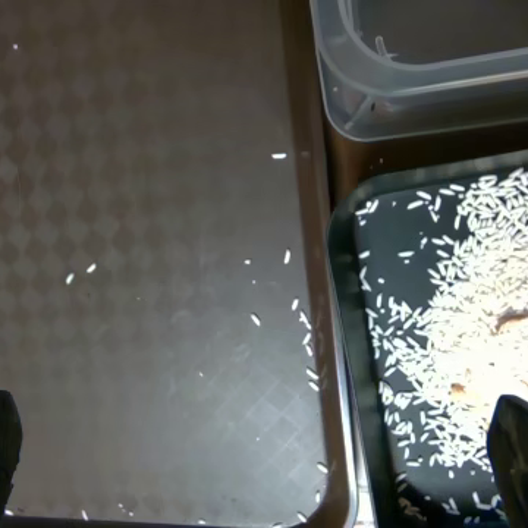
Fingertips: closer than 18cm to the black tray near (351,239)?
Yes.

